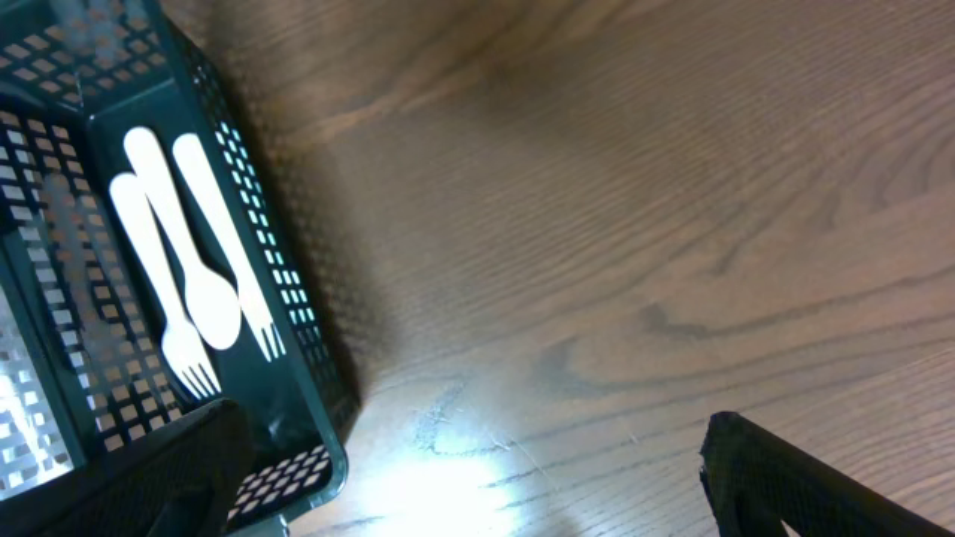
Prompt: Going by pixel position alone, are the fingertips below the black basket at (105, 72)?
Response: yes

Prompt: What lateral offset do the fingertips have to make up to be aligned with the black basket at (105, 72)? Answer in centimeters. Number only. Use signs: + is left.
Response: 23.1

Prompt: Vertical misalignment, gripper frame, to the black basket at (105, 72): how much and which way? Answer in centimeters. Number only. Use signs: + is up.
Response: 5.7

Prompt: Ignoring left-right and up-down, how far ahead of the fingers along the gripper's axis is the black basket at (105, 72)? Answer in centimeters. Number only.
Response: 24.8

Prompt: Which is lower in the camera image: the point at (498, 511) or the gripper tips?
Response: the point at (498, 511)

